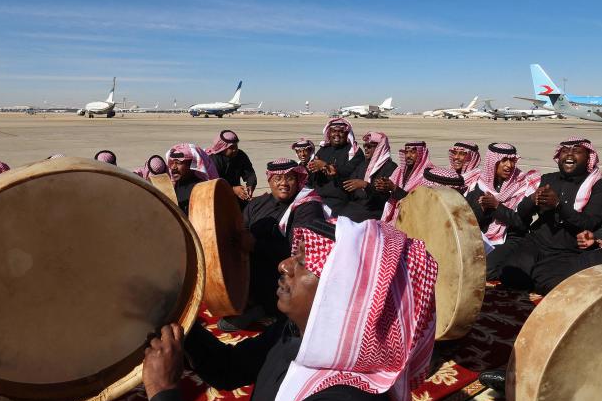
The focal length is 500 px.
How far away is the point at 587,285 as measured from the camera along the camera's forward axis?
196cm

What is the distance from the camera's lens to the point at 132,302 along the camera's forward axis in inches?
64.8

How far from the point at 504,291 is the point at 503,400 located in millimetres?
2295

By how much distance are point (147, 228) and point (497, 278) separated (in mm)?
4906

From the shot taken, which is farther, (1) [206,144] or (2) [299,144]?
(1) [206,144]

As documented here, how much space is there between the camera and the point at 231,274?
314 centimetres

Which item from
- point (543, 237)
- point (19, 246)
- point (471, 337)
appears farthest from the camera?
point (543, 237)

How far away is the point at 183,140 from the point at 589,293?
25989 mm

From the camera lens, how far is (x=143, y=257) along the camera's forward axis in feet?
5.36

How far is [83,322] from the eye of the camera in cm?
160

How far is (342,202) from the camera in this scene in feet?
20.8

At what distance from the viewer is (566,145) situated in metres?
5.19

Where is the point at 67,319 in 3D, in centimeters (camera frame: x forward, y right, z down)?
(158, -74, 38)

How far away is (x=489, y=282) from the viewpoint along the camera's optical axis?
5.72m

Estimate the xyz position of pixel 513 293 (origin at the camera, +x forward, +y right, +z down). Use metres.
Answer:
(5.31, 2.28, 1.00)

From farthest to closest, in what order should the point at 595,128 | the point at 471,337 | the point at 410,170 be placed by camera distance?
the point at 595,128 → the point at 410,170 → the point at 471,337

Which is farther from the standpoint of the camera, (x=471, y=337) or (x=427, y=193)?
(x=471, y=337)

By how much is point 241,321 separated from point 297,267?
3.00 metres

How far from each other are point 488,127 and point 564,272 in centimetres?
4485

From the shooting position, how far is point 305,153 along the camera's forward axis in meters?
7.13

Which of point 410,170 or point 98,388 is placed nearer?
point 98,388

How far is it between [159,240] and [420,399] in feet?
7.73

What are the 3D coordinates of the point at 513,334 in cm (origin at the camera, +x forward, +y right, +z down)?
(428, 184, 116)
